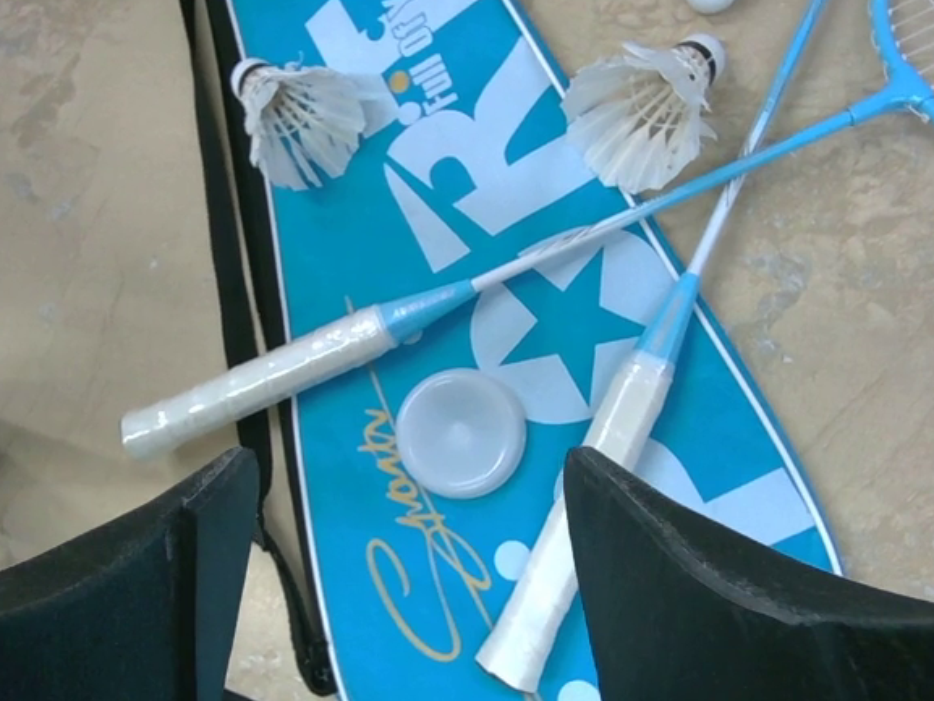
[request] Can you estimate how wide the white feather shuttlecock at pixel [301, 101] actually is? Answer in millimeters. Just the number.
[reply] 64
